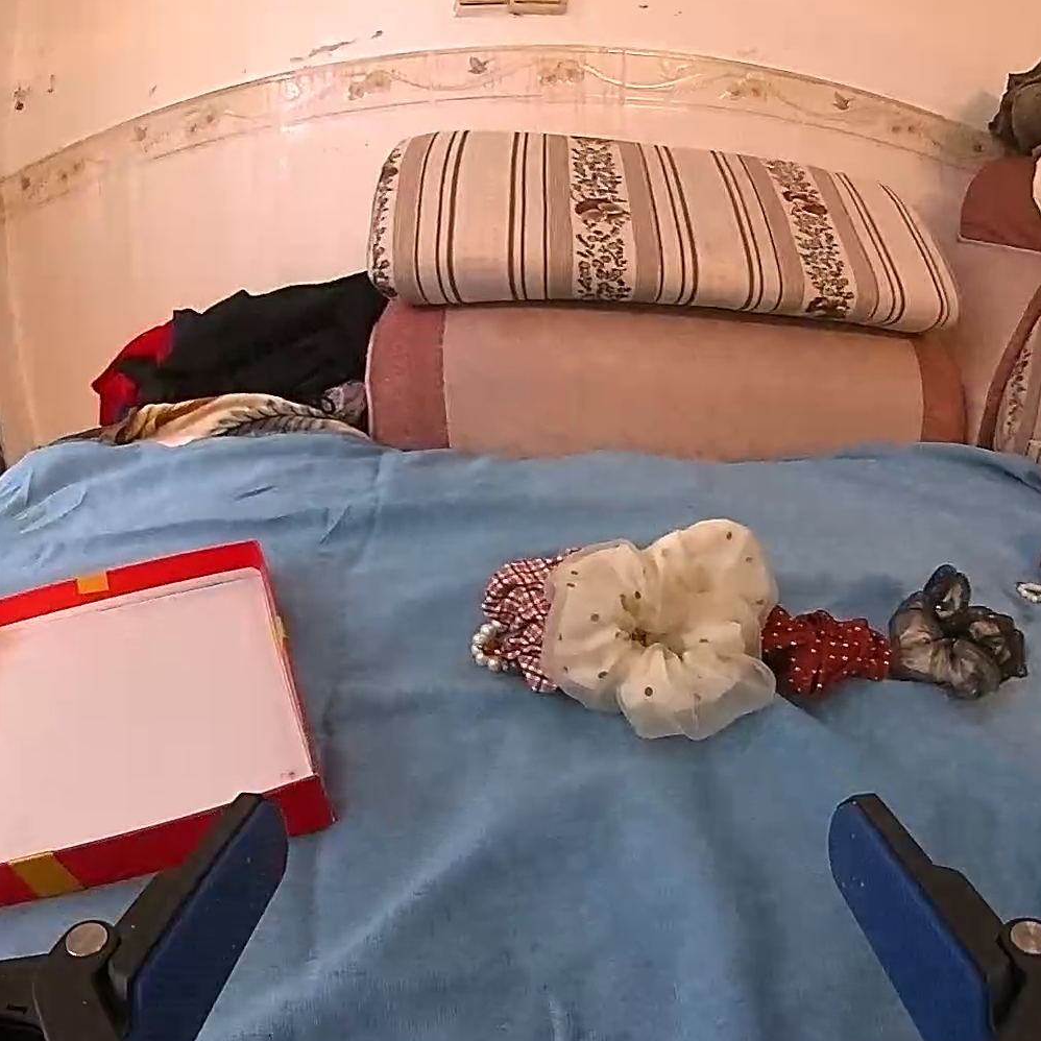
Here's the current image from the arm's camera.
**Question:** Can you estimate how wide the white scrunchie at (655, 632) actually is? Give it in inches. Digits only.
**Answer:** 4.5

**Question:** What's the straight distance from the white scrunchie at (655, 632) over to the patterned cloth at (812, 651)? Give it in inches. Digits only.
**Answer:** 3.7

